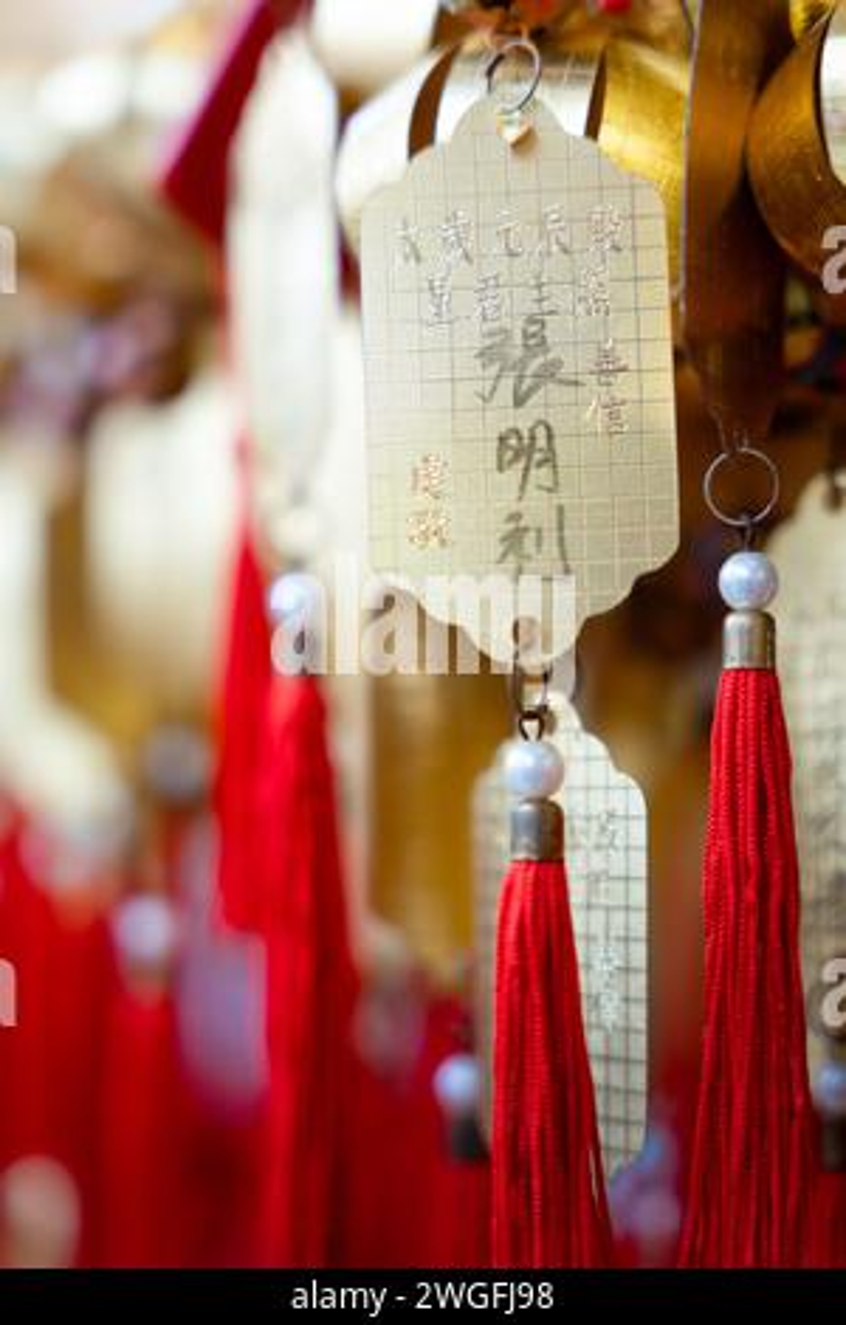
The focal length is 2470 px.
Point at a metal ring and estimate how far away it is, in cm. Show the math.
Location: (748, 514)
Edges: (737, 528), (745, 446)
Apparent size = √((745 − 737)² + (528 − 446)²) = 82 px
True size ≈ 1.1 cm
Depth = focal length × true size / apparent size = 2470 × 1.1 / 82 = 33.1 cm
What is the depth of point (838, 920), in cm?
35.8
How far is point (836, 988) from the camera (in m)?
0.359
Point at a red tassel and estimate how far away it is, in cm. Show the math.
Location: (748, 1002)
Edges: (748, 1267), (754, 669)
Apparent size = √((754 − 748)² + (1267 − 669)²) = 598 px
True size ≈ 7.9 cm
Depth = focal length × true size / apparent size = 2470 × 7.9 / 598 = 32.6 cm
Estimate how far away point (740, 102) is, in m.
0.336
